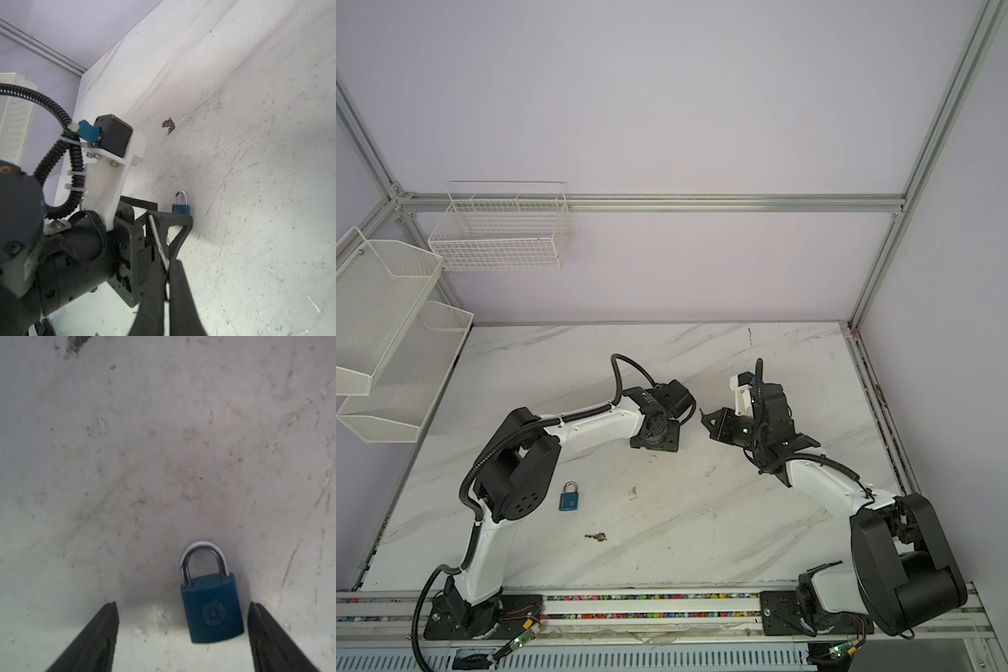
> What's the straight distance from the padlock seen at (211, 610) over to the spot at pixel (109, 654)? [centimetres] A rough figure will do.
5 cm
> What's the straight distance from the spot at pixel (145, 648) over to the spot at pixel (239, 371)? [centimetres] A rough figure will do.
13 cm
> What's the straight distance from the spot at pixel (3, 656) over to the spot at pixel (141, 569)? [centimetres] A rough figure will do.
9 cm
> What's the straight distance from the spot at pixel (71, 565) over to the spot at pixel (102, 483)? [centimetres] A rough figure will do.
4 cm
> Need depth of the padlock seen at (211, 610) from the camera. [centimetres] A rough figure will do.
9 cm
> Check whether the distance from the camera to the spot at pixel (3, 656) exceeds 9 cm.
yep
> Could you estimate how far the spot at pixel (71, 565) is from the camera? [centimetres] A rough figure will do.
11 cm
> The spot at pixel (102, 483) — depth? [centimetres] A rough figure will do.
10 cm
